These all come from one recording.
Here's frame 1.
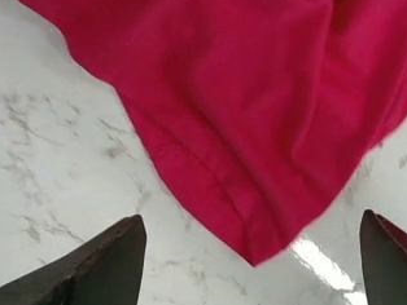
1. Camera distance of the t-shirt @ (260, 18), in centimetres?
26.5 cm
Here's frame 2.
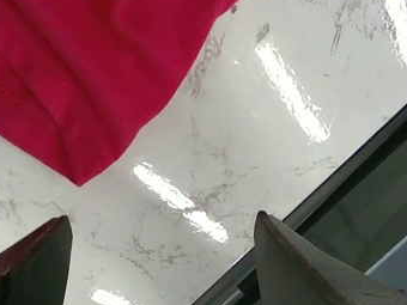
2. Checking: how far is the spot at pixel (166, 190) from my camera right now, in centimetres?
27.9 cm
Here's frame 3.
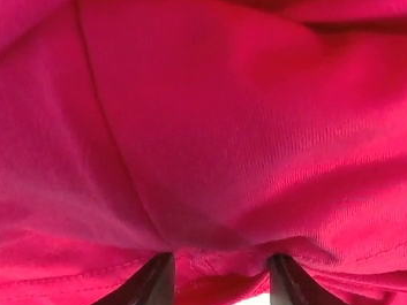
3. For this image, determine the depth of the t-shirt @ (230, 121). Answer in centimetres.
8.8 cm
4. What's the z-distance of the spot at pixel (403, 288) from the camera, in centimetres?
14.5 cm
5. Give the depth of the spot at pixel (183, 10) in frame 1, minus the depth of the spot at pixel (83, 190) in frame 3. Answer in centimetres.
15.7 cm
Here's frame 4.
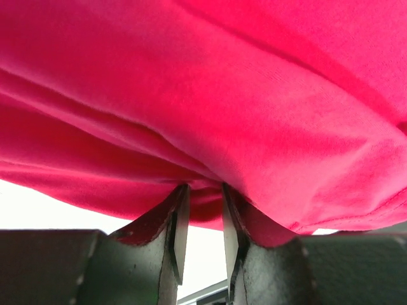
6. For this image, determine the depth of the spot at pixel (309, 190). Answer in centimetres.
14.3 cm
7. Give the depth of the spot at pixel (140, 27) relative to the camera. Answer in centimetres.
8.1 cm
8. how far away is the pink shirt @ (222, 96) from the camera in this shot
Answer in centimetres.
10.3 cm
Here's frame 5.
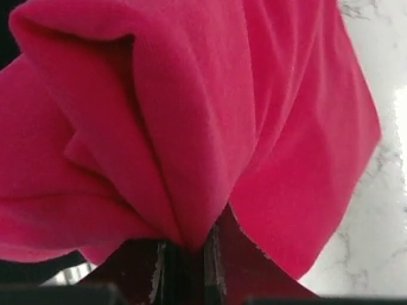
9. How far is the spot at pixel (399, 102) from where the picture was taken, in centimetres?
38.2 cm
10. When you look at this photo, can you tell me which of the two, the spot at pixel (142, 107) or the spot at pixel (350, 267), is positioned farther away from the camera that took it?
The spot at pixel (350, 267)
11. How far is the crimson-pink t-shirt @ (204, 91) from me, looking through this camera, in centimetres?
10.2 cm
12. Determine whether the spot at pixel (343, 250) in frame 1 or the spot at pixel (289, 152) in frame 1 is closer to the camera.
The spot at pixel (289, 152) in frame 1
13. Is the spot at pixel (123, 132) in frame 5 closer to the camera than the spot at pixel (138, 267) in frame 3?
Yes
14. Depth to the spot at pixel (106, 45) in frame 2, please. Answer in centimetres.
20.4 cm
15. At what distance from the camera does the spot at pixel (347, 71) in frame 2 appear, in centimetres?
30.2 cm
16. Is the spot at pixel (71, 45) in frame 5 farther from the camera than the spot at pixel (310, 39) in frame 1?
No
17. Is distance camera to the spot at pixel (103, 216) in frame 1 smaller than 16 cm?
No
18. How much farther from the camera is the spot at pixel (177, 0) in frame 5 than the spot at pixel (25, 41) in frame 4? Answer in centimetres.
2.3 cm
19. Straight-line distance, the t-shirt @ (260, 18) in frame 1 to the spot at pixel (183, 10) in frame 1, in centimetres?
4.1 cm
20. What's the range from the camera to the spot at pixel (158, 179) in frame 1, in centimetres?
31.1 cm
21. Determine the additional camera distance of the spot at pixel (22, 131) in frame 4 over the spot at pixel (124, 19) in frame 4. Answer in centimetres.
2.7 cm
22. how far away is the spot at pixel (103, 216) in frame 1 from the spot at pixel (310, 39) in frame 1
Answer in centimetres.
16.2 cm
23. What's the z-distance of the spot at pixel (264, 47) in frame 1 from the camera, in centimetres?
27.5 cm
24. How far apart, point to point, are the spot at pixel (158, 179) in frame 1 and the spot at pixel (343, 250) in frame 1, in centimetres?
14.8 cm
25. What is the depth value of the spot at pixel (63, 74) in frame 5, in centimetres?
9.9 cm
